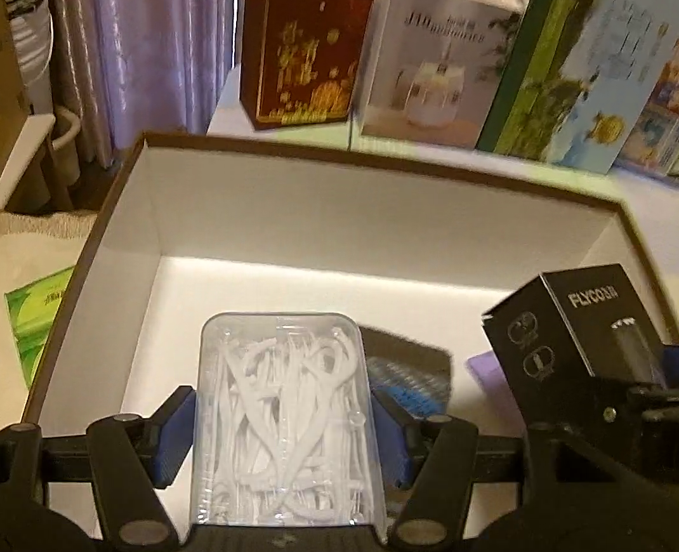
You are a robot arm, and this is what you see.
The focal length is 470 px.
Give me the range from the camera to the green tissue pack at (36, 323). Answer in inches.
18.6in.
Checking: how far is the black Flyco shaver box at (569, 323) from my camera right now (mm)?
173mm.
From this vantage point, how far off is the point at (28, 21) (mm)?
876mm.
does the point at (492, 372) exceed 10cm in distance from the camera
Yes.
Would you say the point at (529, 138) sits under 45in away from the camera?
Yes.
